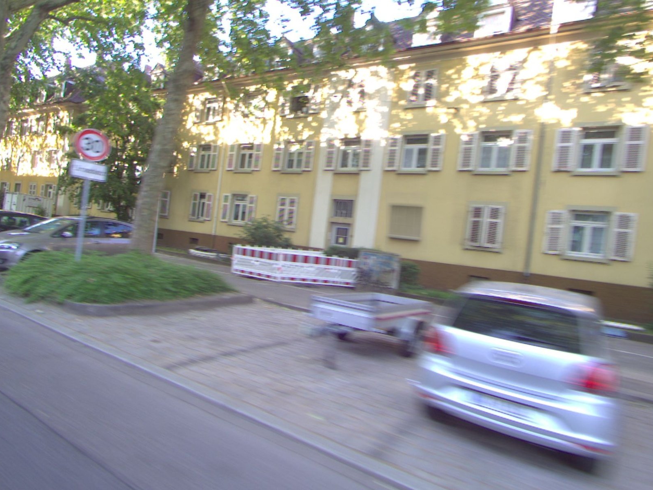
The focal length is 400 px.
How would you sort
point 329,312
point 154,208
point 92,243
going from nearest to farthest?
point 329,312 < point 154,208 < point 92,243

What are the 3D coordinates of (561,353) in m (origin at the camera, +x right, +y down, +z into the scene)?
(1.92, 0.86, 3.25)

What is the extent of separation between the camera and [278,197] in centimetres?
2178

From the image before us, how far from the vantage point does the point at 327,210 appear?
65.5 ft

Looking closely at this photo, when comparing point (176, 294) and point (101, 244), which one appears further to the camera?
point (101, 244)

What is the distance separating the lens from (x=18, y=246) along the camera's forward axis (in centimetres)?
949

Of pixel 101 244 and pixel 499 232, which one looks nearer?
pixel 101 244

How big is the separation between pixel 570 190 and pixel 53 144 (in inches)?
1505

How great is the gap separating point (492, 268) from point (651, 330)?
5.38 meters

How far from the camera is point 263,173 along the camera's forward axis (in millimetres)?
22486

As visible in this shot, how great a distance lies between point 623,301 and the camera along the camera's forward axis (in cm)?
1349

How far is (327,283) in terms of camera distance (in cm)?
1405

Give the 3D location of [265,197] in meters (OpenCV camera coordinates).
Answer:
(-3.32, -2.50, 22.26)

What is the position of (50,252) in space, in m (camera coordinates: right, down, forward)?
(-5.67, 0.16, 8.33)

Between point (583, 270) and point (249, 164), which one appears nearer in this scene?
point (583, 270)

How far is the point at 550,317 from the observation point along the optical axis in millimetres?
3514

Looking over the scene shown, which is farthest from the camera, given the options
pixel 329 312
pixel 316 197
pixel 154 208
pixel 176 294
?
pixel 316 197

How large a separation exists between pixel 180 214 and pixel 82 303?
20202 millimetres

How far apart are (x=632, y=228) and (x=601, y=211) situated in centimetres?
108

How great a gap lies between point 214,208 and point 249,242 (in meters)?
6.31

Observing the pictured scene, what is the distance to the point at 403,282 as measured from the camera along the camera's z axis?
15.6 m

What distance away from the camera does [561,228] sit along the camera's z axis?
14594 millimetres

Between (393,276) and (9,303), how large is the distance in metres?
10.1
